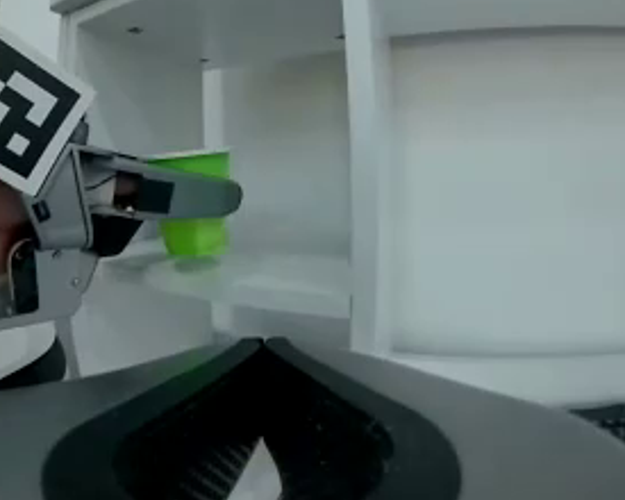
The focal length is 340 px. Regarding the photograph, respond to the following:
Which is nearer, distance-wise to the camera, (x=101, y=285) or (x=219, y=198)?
(x=219, y=198)

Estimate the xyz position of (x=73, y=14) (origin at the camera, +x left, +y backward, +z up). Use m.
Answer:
(0.226, -0.229, 0.214)

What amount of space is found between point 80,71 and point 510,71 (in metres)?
0.494

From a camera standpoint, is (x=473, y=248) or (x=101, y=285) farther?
(x=473, y=248)

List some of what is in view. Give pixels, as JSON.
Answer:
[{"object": "cup", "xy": [196, 226]}]

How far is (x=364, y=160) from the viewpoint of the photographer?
192 millimetres

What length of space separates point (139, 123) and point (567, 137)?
1.696 ft

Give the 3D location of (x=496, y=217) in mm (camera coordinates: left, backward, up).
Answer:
(-239, -428, 35)

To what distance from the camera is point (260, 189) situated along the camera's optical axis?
536mm

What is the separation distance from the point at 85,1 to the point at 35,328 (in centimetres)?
74.2

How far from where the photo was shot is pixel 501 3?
274 mm

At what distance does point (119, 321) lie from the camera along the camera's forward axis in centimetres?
34.1

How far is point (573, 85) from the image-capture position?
0.350 meters

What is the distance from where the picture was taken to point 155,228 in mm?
377

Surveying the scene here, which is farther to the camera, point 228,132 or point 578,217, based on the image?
point 228,132

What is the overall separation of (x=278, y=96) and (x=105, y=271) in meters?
0.357

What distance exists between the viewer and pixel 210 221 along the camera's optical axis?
24.7cm

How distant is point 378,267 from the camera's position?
0.210 metres
